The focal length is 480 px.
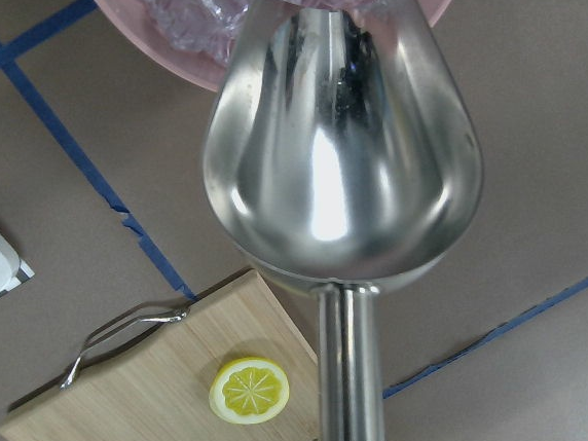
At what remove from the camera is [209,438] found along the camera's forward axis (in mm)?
417

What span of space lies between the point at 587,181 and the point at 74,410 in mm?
464

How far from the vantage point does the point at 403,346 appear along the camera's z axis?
43.2 cm

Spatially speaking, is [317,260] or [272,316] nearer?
[317,260]

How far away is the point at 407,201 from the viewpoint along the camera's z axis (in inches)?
4.88

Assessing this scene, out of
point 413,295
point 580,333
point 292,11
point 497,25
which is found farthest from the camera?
point 580,333

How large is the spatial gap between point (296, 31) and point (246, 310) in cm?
28.9

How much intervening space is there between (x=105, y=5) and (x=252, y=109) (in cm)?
13.6

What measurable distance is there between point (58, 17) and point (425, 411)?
450 millimetres

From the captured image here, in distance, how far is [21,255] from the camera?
35.3cm

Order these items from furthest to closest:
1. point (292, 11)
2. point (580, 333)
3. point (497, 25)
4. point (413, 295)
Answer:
point (580, 333), point (413, 295), point (497, 25), point (292, 11)

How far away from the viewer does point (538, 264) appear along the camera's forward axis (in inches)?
16.55

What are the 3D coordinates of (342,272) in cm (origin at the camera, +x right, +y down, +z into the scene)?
(1.2, 1.3, 11.9)

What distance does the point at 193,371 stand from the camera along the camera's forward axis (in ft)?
1.284

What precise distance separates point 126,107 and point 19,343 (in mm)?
207

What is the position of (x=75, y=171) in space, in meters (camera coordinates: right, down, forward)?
(-0.152, -0.035, 0.336)

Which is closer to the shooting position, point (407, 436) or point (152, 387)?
point (152, 387)

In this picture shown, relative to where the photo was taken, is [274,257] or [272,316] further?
[272,316]

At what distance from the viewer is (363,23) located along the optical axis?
0.386 feet

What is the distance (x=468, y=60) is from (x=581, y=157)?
0.445 feet

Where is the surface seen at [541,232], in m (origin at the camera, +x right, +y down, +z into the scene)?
(0.216, 0.011, 0.409)

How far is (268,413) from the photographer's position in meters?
0.394

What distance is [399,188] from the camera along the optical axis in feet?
0.405
